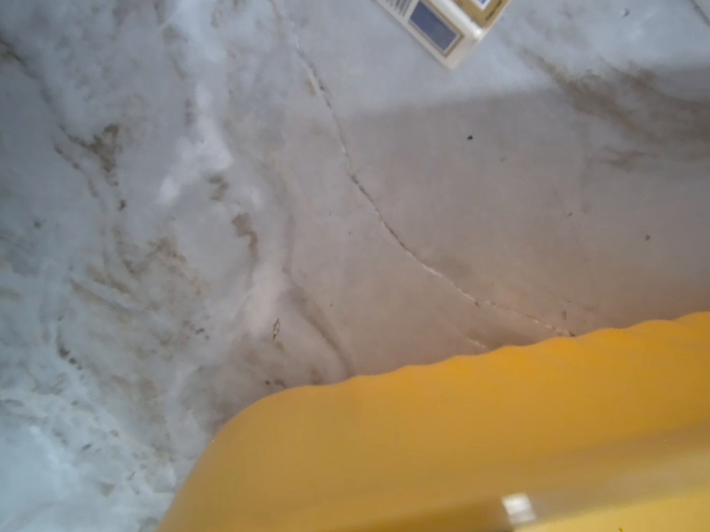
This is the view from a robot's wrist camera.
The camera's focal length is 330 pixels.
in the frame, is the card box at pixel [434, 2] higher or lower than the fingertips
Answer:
higher
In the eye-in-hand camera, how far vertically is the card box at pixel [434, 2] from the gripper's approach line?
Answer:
up: 10.4 centimetres
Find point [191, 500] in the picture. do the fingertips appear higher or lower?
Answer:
higher
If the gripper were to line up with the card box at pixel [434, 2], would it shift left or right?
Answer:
right
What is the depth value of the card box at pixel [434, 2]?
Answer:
7.5 centimetres
